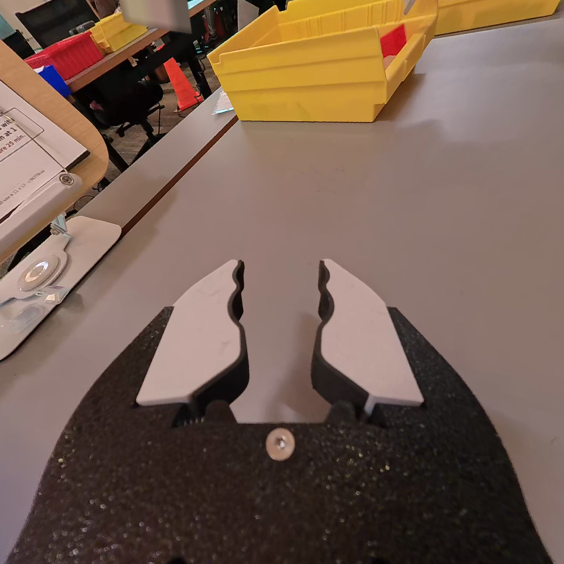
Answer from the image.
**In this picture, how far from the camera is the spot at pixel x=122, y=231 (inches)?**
about 14 inches

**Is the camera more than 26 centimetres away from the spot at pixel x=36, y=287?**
yes

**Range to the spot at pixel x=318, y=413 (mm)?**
about 167 millimetres

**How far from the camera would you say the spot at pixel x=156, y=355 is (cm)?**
about 7 centimetres

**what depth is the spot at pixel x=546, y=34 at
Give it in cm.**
about 34 centimetres

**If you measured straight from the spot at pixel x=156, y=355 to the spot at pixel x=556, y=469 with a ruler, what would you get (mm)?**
about 204 millimetres

